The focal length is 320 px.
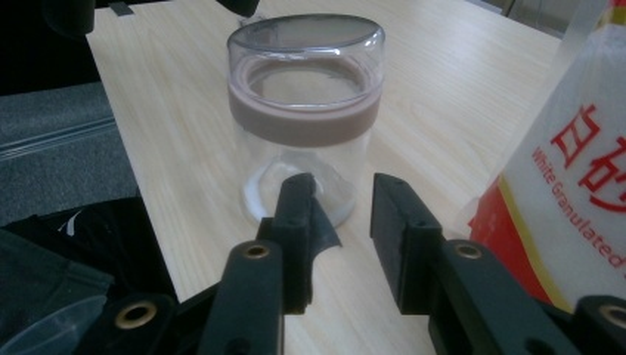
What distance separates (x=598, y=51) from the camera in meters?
0.118

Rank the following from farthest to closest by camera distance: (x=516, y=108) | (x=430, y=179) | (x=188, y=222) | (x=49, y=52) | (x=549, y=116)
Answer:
(x=49, y=52) → (x=516, y=108) → (x=430, y=179) → (x=188, y=222) → (x=549, y=116)

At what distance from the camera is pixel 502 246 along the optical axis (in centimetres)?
15.1

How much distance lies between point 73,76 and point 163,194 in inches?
49.60

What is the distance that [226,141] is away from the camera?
0.868 ft

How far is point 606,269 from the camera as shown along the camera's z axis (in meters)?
0.104

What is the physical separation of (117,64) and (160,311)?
0.360m

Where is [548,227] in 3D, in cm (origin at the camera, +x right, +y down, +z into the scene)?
(9.2, 1.9, 12.4)

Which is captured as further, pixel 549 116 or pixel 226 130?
pixel 226 130

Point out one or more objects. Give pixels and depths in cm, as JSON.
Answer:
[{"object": "sugar bag", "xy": [576, 178], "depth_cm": 11.5}, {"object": "jar", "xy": [304, 111], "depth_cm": 13.9}]

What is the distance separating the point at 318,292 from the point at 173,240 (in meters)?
0.094

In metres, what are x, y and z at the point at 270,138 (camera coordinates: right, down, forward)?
(-0.019, -0.018, 0.149)

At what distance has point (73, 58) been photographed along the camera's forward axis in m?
1.110

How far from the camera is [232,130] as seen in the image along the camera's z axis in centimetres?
27.4

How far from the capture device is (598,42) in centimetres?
11.9

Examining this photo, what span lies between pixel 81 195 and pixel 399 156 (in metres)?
1.021

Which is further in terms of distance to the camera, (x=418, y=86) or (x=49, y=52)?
(x=49, y=52)

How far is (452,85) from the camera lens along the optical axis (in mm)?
352
